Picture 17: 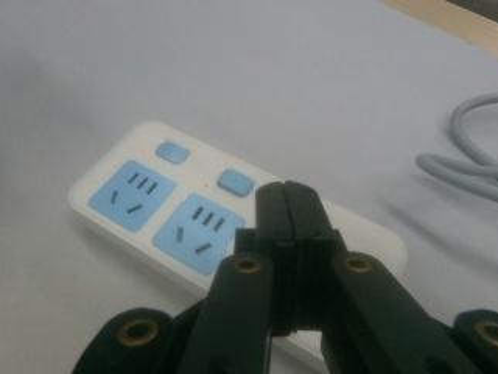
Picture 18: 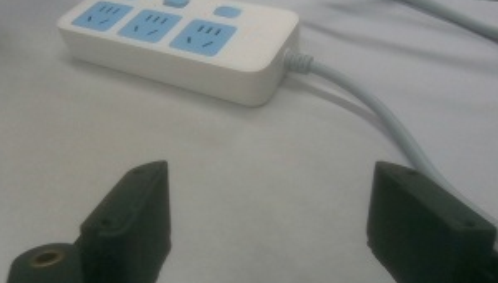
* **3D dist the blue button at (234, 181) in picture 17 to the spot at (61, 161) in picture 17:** 5 inches
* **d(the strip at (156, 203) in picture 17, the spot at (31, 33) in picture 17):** 9 inches
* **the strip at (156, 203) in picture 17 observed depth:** 7 inches
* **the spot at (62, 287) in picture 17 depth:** 7 inches
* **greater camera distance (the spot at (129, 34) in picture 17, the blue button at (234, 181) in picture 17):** the spot at (129, 34) in picture 17
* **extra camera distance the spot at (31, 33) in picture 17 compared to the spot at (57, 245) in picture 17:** 4 inches
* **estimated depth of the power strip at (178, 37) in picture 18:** 9 inches
